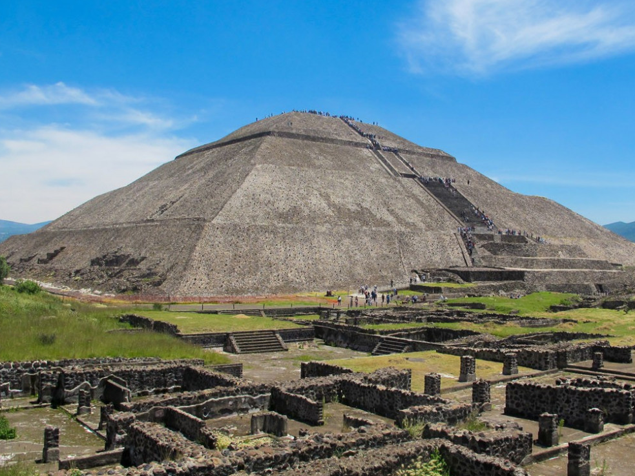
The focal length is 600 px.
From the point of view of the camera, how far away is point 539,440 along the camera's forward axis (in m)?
13.4

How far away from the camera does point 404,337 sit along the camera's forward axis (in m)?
33.3

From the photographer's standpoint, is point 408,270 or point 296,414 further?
point 408,270

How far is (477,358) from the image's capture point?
25887 millimetres

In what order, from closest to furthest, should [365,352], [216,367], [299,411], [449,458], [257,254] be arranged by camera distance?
[449,458] < [299,411] < [216,367] < [365,352] < [257,254]

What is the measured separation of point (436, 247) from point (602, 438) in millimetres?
61398

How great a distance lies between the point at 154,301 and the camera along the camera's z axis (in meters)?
50.4

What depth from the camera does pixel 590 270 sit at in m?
70.6

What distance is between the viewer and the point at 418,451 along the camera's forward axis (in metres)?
10.4

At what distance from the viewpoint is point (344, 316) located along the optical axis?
136 ft

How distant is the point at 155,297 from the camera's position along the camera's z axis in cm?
5140

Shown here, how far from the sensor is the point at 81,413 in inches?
705

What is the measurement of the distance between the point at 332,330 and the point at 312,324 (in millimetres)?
2501

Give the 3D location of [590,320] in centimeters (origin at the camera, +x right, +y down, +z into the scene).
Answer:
(1838, 557, 3948)

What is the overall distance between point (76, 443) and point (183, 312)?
1064 inches

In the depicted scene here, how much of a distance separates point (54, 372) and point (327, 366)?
8.80 metres

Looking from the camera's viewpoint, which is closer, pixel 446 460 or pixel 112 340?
pixel 446 460

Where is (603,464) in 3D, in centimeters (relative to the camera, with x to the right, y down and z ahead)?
(570, 451, 1170)

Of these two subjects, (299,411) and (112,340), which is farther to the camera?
(112,340)

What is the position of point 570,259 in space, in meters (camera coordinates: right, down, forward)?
(32.38, 2.75, 75.33)

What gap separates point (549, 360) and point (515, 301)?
92.9 ft

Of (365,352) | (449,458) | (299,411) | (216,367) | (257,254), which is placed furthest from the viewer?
(257,254)

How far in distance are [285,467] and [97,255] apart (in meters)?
64.6
